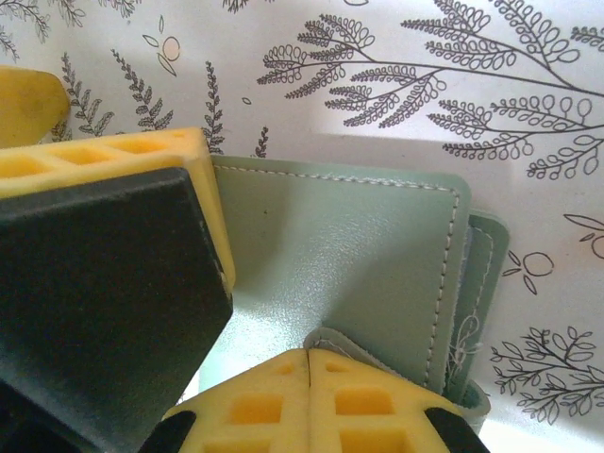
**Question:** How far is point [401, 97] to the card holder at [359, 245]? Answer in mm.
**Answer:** 37 millimeters

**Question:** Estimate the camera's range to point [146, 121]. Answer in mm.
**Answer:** 128 millimeters

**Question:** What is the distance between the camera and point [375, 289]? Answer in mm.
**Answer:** 85 millimeters

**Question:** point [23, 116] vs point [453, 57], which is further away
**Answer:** point [23, 116]

